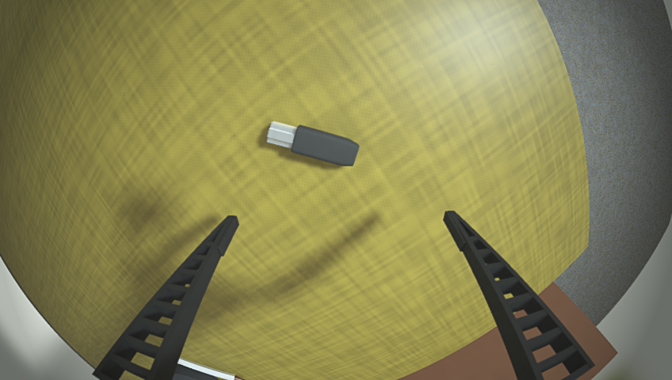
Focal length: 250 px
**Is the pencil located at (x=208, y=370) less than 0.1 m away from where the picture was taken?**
Nope.

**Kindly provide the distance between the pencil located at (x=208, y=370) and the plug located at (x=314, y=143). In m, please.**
About 0.304 m.

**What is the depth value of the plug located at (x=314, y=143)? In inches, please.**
About 5.3 in.

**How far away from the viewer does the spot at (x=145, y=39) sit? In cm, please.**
About 11.4 cm.

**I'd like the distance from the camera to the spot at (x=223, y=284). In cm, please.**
About 18.3 cm.

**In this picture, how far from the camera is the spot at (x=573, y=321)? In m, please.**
About 0.269 m.

